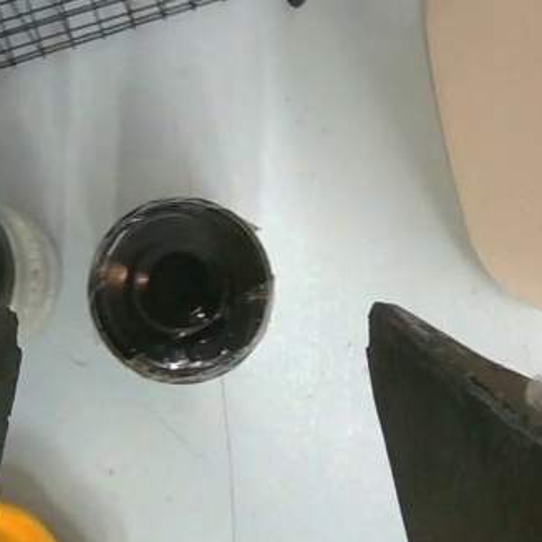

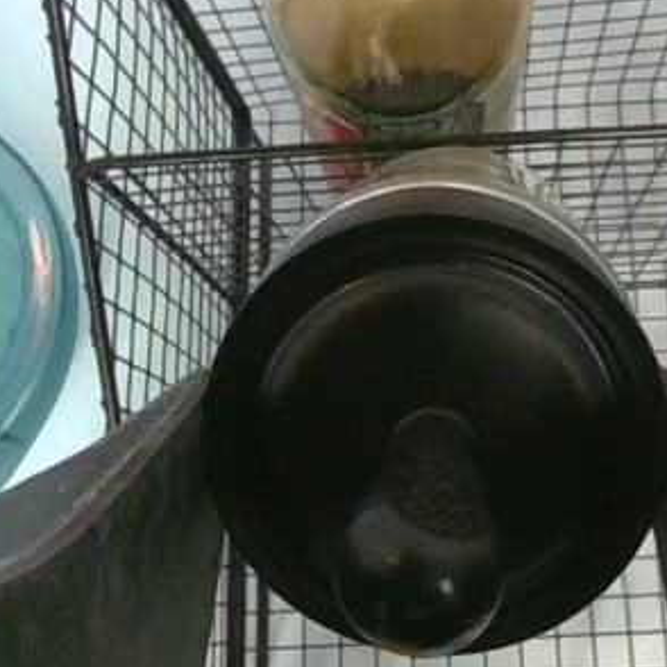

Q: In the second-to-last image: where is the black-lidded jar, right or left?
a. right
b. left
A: b
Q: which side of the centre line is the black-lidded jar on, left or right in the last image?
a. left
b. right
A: b
